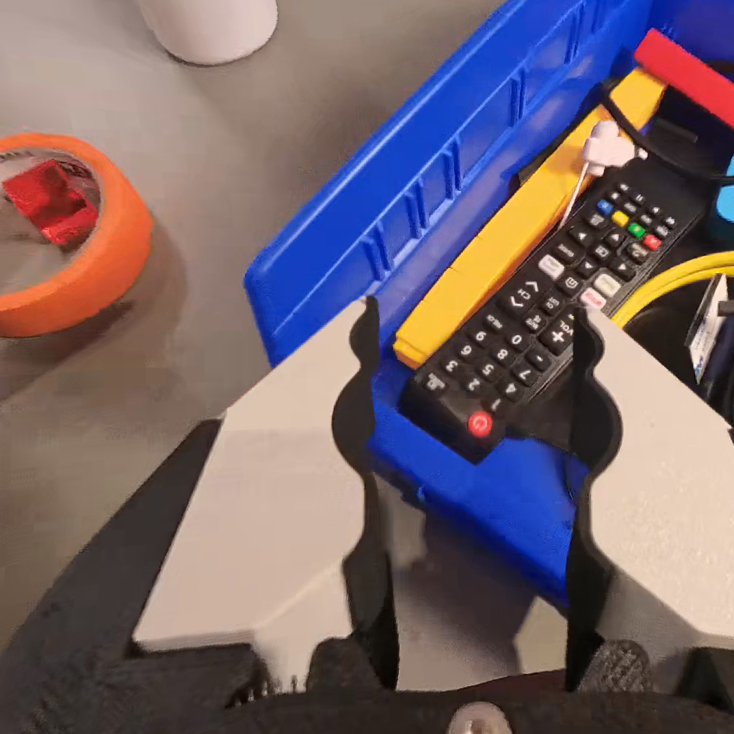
Q1. Depth reading at the grey table located at (37, 483), in cm? Format: JSON
A1. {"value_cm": 26.4}

Q2. How far is the yellow plastic bar located at (506, 242) from me, looking through this camera, in cm? Format: JSON
A2. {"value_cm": 24.3}

Q3. How far from the camera would you say the surface at (483, 659) is, in cm? Format: JSON
A3. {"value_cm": 20.5}

Q4. Checking: how far is the surface at (509, 224) from my camera right now, in cm? Format: JSON
A4. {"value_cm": 24.6}

Q5. Depth check: is the surface at (169, 575) in front of the surface at (399, 424) from the camera's point of view? Format: JSON
A5. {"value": true}

Q6. Where along the depth axis is the surface at (683, 652), counting from the camera, in cm? Format: JSON
A6. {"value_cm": 5.7}

Q7. Roughly how far is the grey table located at (37, 483) from the yellow plastic bar located at (506, 242) in the actual scene, in cm? Format: JSON
A7. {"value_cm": 22.3}

